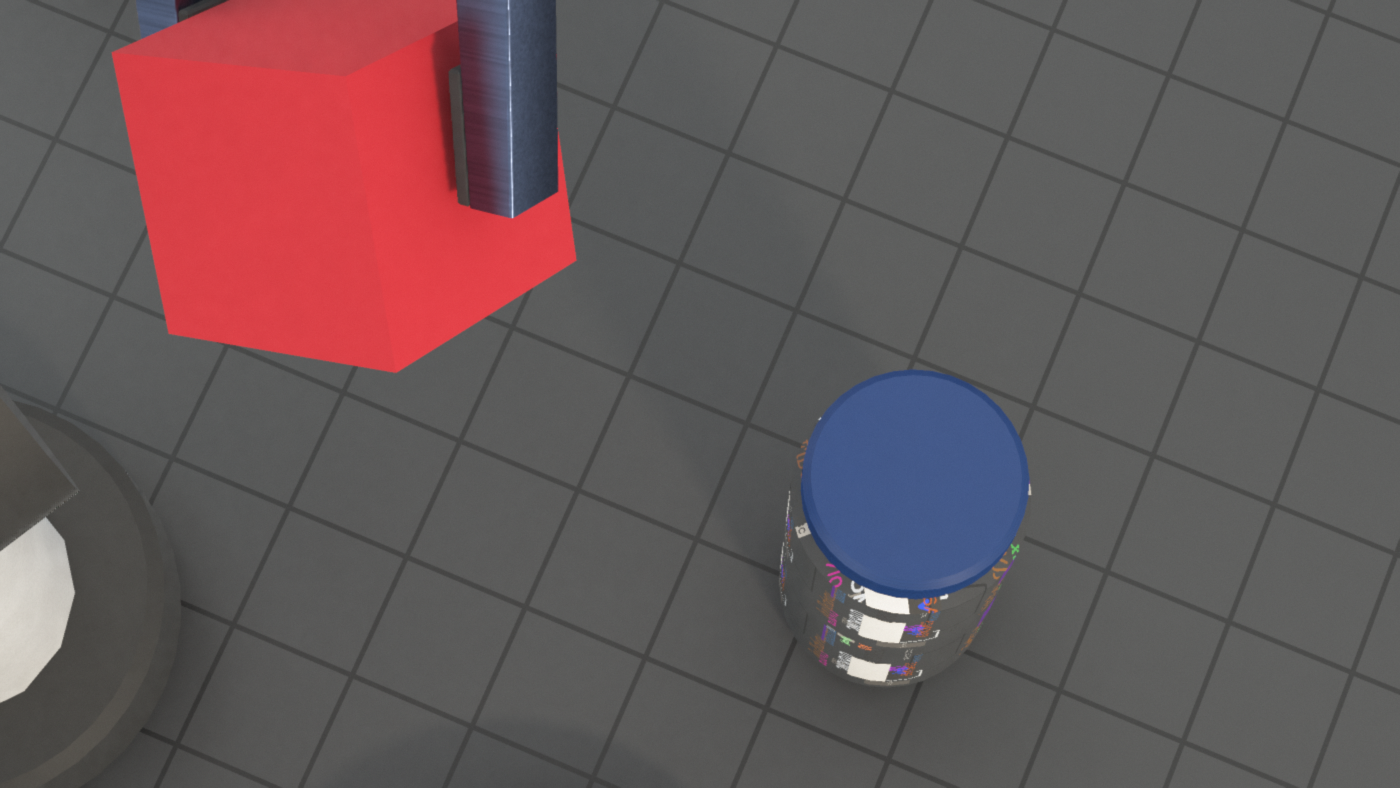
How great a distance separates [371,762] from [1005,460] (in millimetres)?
223

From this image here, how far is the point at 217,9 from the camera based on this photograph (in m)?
0.508

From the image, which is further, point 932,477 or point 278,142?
point 932,477

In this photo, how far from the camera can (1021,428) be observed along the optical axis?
2.809ft

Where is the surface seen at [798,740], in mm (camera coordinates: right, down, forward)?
(28, 98, 832)

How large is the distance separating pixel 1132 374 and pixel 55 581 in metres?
0.314

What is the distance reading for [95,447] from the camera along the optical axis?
821mm

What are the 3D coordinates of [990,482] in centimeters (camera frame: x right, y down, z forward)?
(7.0, 2.1, 71.1)

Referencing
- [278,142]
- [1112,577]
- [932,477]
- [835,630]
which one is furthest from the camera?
[1112,577]

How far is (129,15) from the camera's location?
0.890 m

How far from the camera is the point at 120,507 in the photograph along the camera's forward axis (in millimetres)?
814

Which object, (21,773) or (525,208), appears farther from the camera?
(21,773)

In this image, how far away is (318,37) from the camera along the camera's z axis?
1.592ft

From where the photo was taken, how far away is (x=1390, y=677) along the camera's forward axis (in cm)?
83.7

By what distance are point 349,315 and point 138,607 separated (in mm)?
344

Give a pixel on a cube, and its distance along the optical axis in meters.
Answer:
(320, 182), 0.476 meters

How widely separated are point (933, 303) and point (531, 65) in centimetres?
40.4

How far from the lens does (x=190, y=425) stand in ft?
2.810
